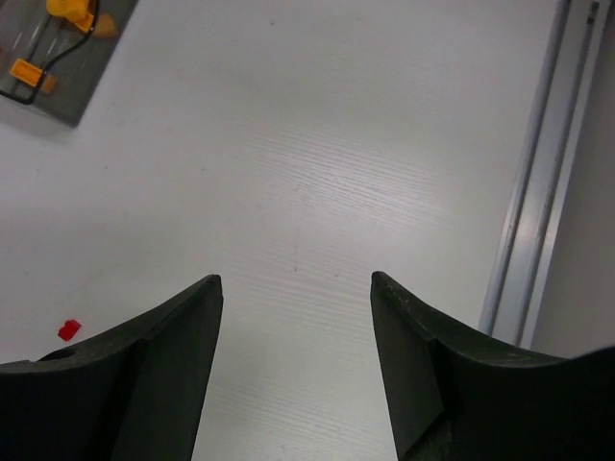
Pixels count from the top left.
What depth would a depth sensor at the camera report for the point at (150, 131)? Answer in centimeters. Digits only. 34.6
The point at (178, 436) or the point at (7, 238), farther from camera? point at (7, 238)
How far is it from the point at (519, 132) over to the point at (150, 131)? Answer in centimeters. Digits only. 34.9
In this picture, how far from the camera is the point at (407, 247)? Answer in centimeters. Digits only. 35.1
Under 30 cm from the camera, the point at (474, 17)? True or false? false
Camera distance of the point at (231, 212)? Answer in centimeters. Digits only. 34.5
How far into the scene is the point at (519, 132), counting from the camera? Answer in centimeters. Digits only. 36.4
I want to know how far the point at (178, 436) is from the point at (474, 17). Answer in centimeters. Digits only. 42.7
